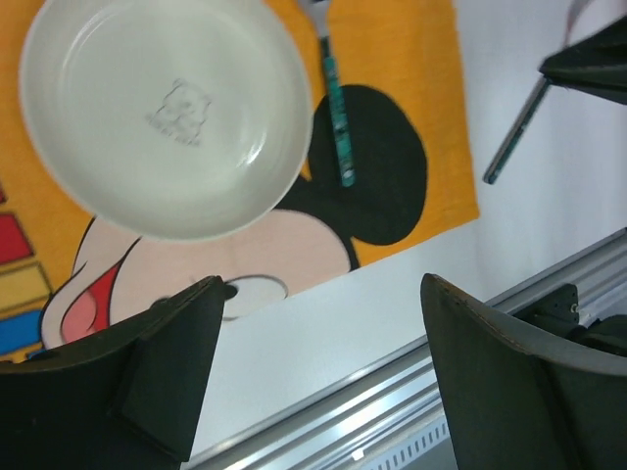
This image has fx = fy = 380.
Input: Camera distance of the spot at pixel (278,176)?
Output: The spot at pixel (278,176) sits about 32.4 cm away.
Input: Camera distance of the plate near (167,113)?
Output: The plate near (167,113) sits about 29.2 cm away.
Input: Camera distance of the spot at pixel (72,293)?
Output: The spot at pixel (72,293) sits about 28.8 cm away.
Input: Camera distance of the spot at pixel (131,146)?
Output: The spot at pixel (131,146) sits about 28.5 cm away.
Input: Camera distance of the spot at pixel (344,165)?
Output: The spot at pixel (344,165) sits about 36.3 cm away.
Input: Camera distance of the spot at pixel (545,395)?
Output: The spot at pixel (545,395) sits about 6.5 cm away.
